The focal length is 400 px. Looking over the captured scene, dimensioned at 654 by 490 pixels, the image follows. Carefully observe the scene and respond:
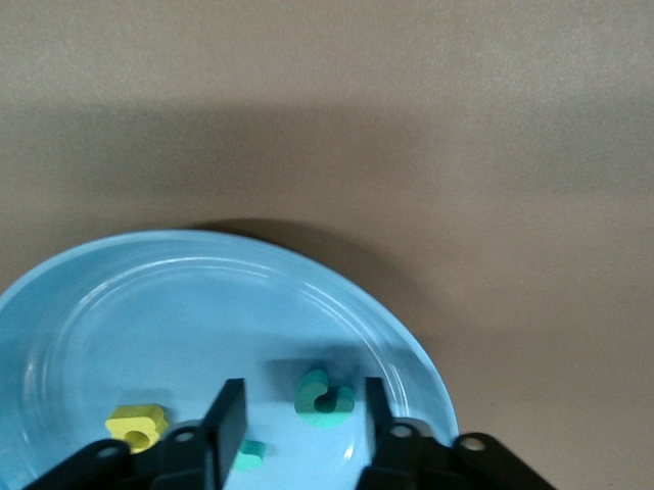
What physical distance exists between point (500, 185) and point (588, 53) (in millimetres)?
47

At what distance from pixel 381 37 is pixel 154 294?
12.5cm

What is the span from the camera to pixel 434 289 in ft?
0.51

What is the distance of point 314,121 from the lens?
5.32 inches

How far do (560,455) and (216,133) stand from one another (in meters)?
0.20

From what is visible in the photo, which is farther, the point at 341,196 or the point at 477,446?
the point at 341,196

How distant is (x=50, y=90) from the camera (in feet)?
0.45

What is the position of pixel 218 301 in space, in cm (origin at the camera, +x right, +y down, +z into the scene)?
(-4.4, 2.1, 15.6)

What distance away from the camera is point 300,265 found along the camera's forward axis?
0.444ft

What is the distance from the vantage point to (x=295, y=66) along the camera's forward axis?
0.424 ft

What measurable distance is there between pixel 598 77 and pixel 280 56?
0.10 meters

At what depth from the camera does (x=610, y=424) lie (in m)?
0.17

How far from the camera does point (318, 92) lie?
0.13 metres

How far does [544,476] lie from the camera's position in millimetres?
184

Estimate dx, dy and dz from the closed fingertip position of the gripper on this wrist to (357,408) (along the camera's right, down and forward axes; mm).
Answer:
(22, 6, 5)

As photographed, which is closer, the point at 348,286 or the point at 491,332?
the point at 348,286

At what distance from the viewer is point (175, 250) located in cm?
14.3

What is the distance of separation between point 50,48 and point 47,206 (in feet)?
0.19

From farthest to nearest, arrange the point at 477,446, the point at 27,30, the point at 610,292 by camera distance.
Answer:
the point at 610,292 > the point at 27,30 > the point at 477,446

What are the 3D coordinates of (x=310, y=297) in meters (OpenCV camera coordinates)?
(-0.008, 0.018, 0.150)

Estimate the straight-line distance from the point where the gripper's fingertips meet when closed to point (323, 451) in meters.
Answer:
0.04

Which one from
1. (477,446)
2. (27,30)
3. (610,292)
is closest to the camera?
(477,446)

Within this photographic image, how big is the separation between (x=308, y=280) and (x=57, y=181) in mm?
101

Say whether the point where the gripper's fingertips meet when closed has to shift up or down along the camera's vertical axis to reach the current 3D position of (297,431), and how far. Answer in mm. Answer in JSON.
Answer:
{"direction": "down", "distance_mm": 20}

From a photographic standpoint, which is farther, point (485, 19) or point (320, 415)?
point (320, 415)

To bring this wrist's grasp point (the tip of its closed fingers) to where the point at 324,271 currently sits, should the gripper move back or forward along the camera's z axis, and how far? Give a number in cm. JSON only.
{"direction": "back", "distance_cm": 3.4}

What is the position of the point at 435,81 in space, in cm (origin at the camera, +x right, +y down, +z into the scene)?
(3.4, -5.5, 12.9)
